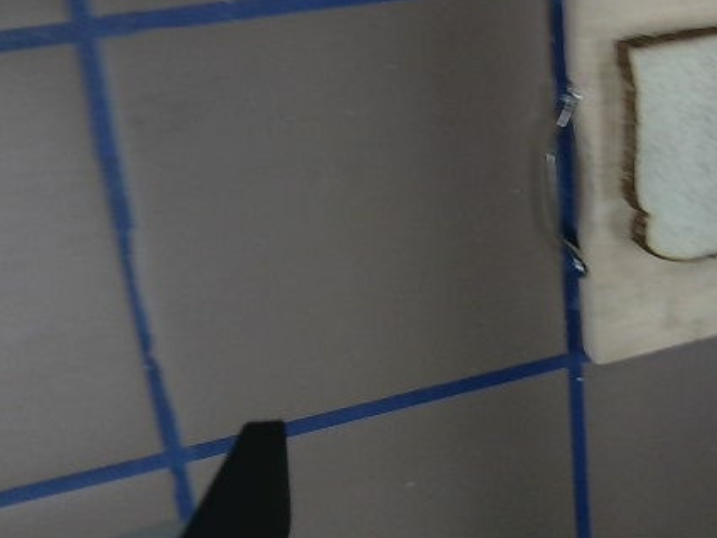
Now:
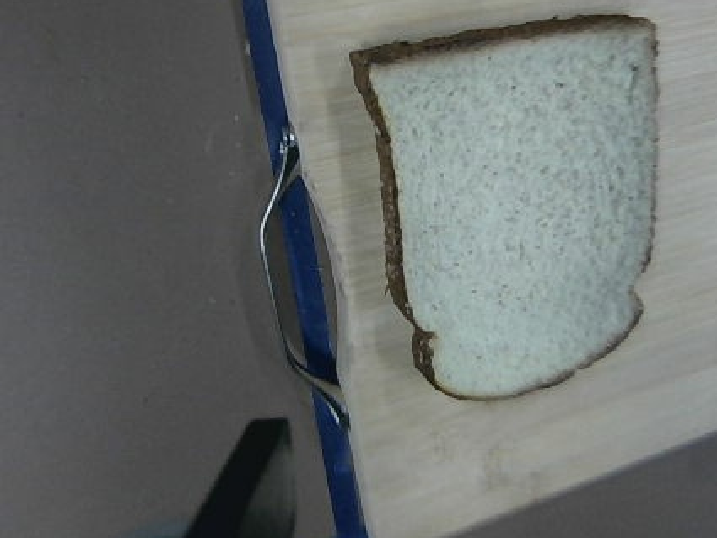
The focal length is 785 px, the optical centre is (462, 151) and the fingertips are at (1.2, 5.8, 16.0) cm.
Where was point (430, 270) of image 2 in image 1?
[651, 174]
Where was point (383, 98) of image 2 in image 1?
[635, 68]
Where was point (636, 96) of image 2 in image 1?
out of view
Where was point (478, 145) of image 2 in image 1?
[686, 99]
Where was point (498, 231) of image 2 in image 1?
[693, 154]
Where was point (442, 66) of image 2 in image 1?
[670, 50]
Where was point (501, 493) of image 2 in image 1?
[674, 331]
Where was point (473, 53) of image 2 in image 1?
[688, 43]
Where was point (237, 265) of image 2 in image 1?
[529, 170]
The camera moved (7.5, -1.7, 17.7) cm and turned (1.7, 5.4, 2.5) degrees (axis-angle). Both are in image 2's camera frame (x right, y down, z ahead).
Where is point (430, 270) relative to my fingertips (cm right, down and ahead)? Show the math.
In image 1: (651, 174)
Lens distortion: small
With the camera's turn undone = (651, 174) rotated by (-1.7, -5.4, -2.5) degrees = (576, 190)
Parallax in x = 576 - 430 = 146 px
Pixels from centre = 576 - 462 = 114 px
Depth = (focal length · move right - pixels from centre · move ahead) / parallax = (785 · 7.5 - 114 · 17.7) / 146 = (5887.5 - 2017.8) / 146 = 3869.7 / 146 = 26.5 cm
Right of the camera = (x - centre x) · depth / focal length = (430 - 462) · 26.5 / 785 = -1.1 cm
Down from the camera = (y - centre y) · depth / focal length = (270 - 151) · 26.5 / 785 = 4.0 cm
Offset = (right, down, depth) - fingertips = (-1.1, 4.0, 26.5) - (1.2, 5.8, 16.0) = (-2.3, -1.8, 10.5) cm
Between the fingers? no
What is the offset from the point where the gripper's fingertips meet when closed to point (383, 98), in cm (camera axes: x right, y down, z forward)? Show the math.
In image 1: (635, 68)
Lens distortion: small
With the camera's turn undone = (635, 68) rotated by (-1.7, -5.4, -2.5) degrees = (555, 87)
Parallax in x = 555 - 383 = 172 px
Pixels from centre = 555 - 462 = 93 px
Depth = (focal length · move right - pixels from centre · move ahead) / parallax = (785 · 7.5 - 93 · 17.7) / 172 = (5887.5 - 1646.1) / 172 = 4241.4 / 172 = 24.7 cm
Right of the camera = (x - centre x) · depth / focal length = (383 - 462) · 24.7 / 785 = -2.5 cm
Down from the camera = (y - centre y) · depth / focal length = (98 - 151) · 24.7 / 785 = -1.7 cm
Offset = (right, down, depth) - fingertips = (-2.5, -1.7, 24.7) - (1.2, 5.8, 16.0) = (-3.7, -7.5, 8.7) cm
Between the fingers? no
